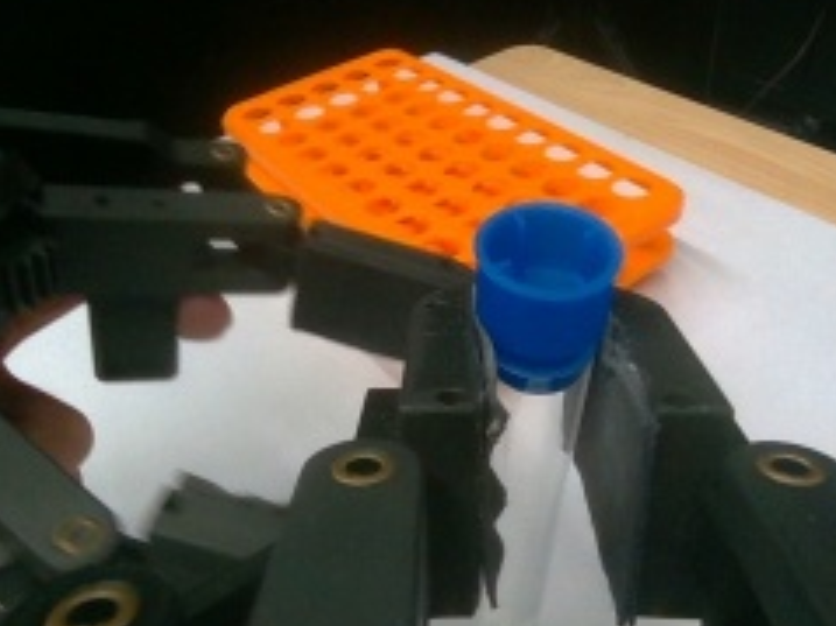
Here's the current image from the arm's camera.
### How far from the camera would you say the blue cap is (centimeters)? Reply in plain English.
Close to 8.6 cm.

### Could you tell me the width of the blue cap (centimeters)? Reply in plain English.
It measures about 1.4 cm.

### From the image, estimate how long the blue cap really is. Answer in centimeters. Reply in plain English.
Looks like 2.1 cm.

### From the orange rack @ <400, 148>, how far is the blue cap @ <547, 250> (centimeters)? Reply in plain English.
Roughly 30.8 cm.

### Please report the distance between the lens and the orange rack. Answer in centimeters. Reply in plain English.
I'd say 38.2 cm.

